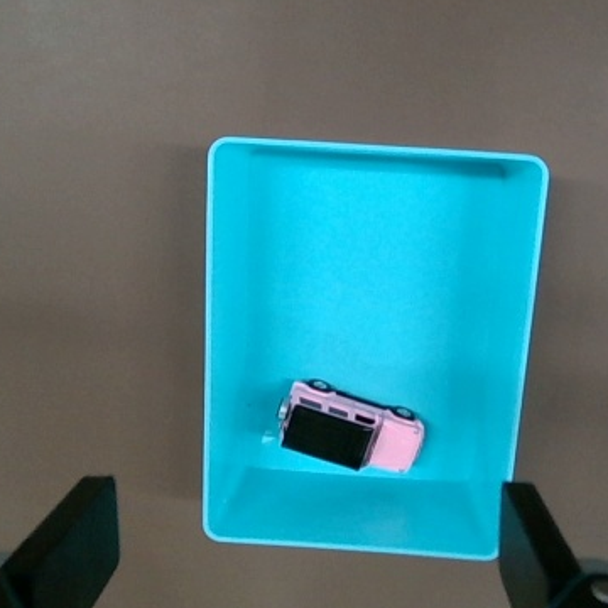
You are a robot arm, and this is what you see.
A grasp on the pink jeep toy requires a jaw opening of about 5.7 cm.
